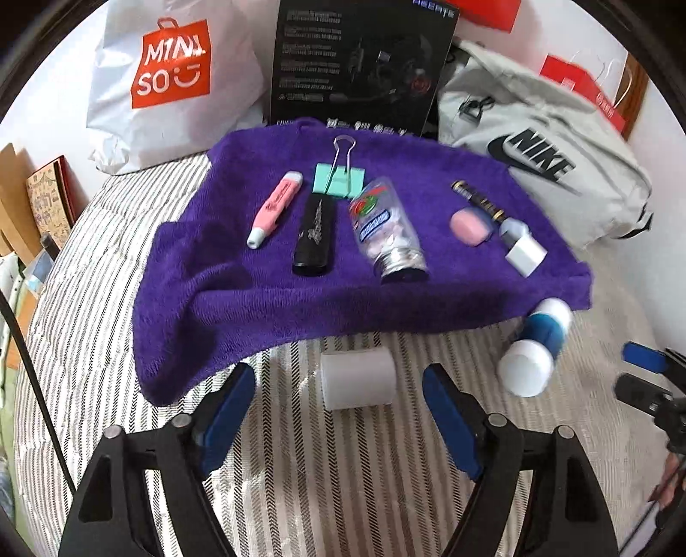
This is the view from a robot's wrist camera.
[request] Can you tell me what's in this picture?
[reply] A robot gripper is open around a small white block on a striped cloth, with a purple towel behind it holding several small items and some bags and a black box in the background.
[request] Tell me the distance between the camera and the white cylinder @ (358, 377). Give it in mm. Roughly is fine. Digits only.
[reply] 120
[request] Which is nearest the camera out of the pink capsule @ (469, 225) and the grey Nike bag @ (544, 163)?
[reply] pink capsule
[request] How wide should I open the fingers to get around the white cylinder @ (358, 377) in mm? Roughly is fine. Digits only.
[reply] 36
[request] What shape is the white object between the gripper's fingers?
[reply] Roughly a rectangular block
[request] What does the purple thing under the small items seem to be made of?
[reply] Soft towel-like fabric
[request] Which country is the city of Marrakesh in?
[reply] Morocco
